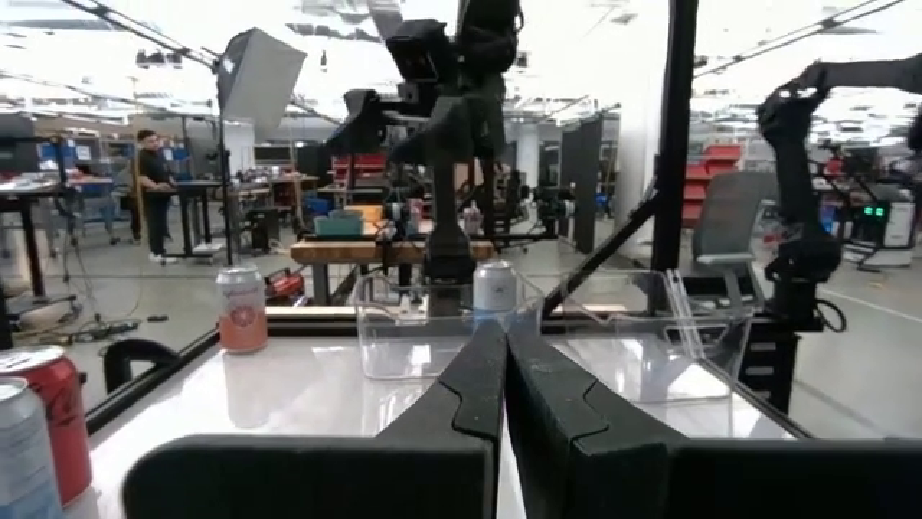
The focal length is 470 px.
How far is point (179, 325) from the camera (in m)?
3.19
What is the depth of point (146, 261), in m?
4.63
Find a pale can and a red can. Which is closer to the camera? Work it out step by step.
Pale can: at (494, 274), depth ≈ 64.5 cm
Red can: at (39, 362), depth ≈ 35.4 cm
Comparison: 35.4 < 64.5
Answer: red can
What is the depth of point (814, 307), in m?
0.79
